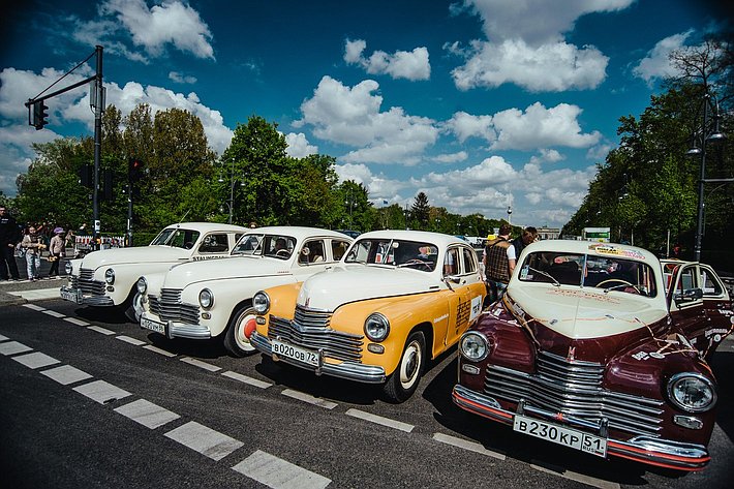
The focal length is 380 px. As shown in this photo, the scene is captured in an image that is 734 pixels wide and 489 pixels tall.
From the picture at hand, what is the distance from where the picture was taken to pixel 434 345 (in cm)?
493

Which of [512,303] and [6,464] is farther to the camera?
[512,303]

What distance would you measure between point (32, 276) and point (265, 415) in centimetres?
1243

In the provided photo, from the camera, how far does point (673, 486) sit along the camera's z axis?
3.22 m

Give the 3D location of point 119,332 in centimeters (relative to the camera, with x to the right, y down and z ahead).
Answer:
(-453, 161, 704)

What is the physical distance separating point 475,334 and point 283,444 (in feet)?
6.76

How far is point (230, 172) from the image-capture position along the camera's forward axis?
35781 mm

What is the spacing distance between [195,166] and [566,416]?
4834cm

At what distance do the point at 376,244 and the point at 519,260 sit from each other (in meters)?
2.16

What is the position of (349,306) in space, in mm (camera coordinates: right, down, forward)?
(-198, 718, 4453)

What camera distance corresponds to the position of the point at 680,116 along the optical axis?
116 ft

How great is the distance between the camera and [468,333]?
3.76 m

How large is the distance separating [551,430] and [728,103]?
1036 inches

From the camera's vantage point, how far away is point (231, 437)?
11.8ft

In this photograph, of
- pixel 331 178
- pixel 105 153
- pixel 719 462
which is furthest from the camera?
pixel 331 178

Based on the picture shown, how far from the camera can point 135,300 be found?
675 centimetres

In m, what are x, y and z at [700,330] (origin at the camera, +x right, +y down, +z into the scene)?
(4.79, 1.23, 5.52)

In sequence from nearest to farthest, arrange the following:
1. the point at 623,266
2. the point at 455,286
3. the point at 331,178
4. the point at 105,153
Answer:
the point at 623,266, the point at 455,286, the point at 105,153, the point at 331,178

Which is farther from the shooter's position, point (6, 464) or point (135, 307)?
point (135, 307)

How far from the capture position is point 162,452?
11.0 feet

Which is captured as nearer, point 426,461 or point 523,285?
point 426,461

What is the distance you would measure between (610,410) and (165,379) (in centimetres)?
492

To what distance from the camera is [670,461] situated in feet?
9.27
